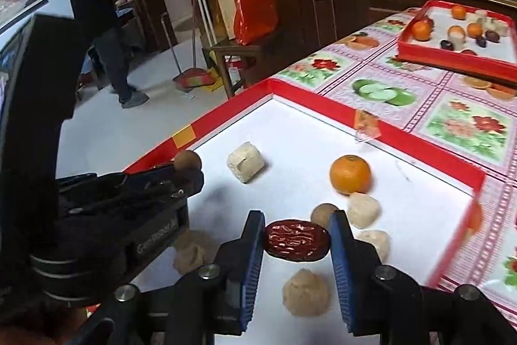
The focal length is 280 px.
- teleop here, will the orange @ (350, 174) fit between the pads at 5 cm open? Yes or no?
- Yes
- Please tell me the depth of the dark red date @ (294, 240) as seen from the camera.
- ~10.9 cm
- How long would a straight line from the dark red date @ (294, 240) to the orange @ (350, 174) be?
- ~11.0 cm
